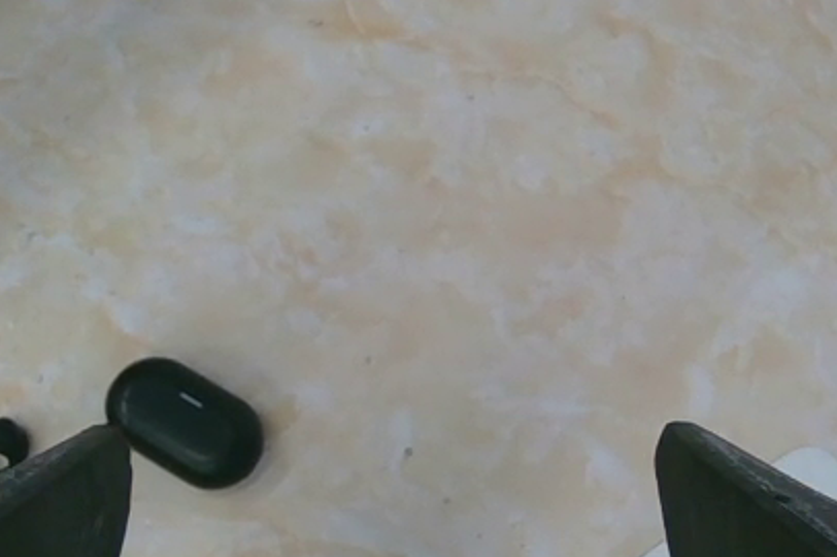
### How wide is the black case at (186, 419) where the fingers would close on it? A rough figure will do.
A gripper closing on the black case at (186, 419) needs an opening of about 4 cm.

